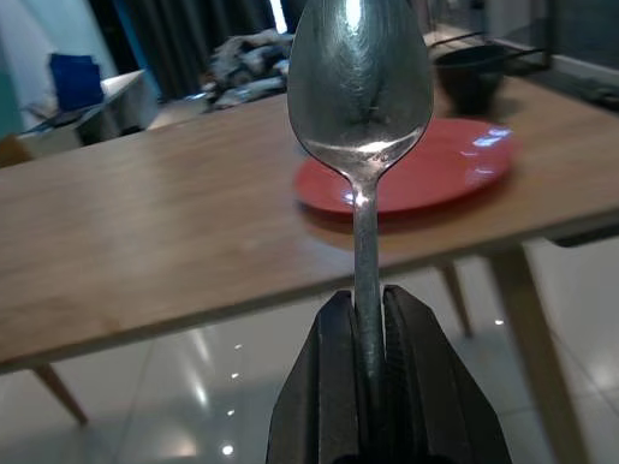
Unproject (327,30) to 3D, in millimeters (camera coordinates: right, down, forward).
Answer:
(5, -54, 134)

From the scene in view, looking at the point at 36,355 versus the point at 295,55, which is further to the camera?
the point at 36,355

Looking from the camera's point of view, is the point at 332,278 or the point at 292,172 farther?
the point at 292,172

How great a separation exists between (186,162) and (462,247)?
20.61 inches

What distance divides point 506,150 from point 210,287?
284mm

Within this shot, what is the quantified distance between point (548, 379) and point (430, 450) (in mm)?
567

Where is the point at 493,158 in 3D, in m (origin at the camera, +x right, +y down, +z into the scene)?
(0.161, -0.064, 0.430)

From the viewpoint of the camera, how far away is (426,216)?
40.3cm

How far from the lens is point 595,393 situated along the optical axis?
979 millimetres

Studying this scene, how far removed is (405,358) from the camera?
8.1 centimetres

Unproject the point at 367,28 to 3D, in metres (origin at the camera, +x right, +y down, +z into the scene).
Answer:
(0.015, -0.054, 0.131)

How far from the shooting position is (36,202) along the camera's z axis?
0.800 meters

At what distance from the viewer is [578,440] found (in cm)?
58.7

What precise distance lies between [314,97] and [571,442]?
629 millimetres

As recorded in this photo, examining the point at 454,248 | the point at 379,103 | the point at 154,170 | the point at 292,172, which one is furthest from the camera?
the point at 154,170

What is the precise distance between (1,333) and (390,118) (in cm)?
42.2

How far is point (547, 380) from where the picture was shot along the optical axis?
21.82 inches

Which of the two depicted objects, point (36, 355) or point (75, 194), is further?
point (75, 194)

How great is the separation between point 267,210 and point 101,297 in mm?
174

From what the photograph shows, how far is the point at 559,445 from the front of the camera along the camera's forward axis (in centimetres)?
59.8

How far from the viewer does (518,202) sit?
15.37 inches

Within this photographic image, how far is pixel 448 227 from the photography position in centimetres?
38.3

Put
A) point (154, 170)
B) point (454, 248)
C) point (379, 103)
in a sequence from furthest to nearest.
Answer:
point (154, 170), point (454, 248), point (379, 103)
